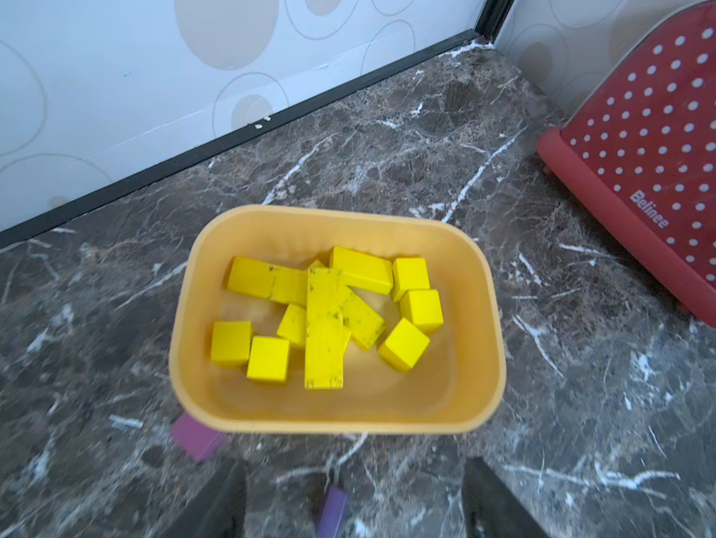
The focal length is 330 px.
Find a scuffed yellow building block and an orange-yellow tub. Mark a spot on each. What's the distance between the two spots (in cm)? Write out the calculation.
Scuffed yellow building block: at (405, 344), depth ~ 28.3 cm
Orange-yellow tub: at (444, 398), depth ~ 30.0 cm
Offset across the image ~ 6.1 cm
Depth offset = 30.0 - 28.3 = 1.7 cm
Distance = sqrt(offset across the image**2 + depth offset**2) = sqrt(6.1**2 + 1.7**2) = 6.3 cm
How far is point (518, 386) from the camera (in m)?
0.318
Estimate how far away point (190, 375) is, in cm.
23.8
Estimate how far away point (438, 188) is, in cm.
39.5
